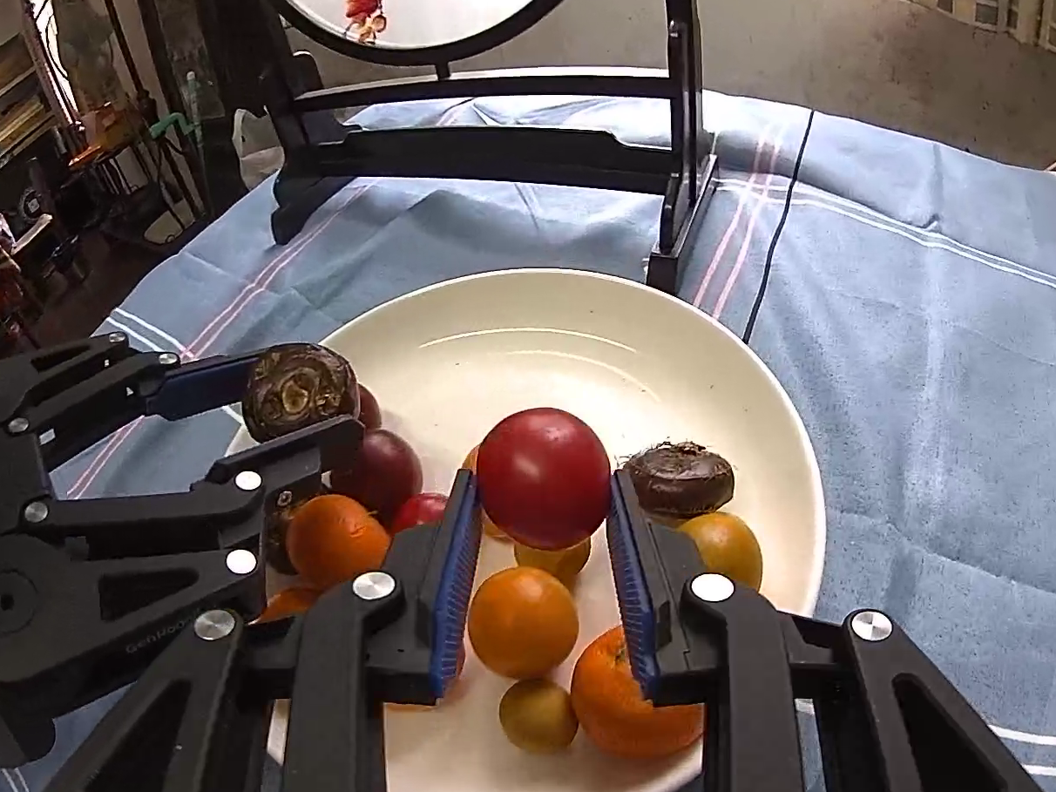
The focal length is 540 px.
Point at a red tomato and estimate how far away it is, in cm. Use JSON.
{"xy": [543, 466], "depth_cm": 11.3}
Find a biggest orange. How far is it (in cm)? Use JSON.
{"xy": [620, 722], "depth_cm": 12.4}
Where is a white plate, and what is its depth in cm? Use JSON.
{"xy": [456, 356], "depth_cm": 27.9}
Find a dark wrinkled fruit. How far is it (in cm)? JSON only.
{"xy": [301, 383], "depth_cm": 16.4}
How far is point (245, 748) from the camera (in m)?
0.049
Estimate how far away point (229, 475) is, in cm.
12.5
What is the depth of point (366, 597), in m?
0.073
